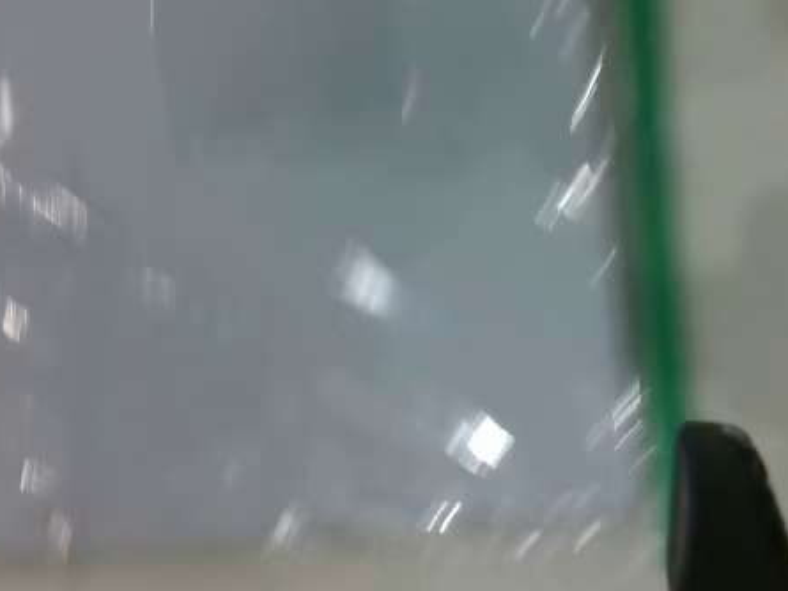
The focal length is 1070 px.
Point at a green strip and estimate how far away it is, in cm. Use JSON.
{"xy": [641, 82], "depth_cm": 25.4}
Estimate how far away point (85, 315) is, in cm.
29.9
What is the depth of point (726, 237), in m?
0.258
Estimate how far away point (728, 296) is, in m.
0.260
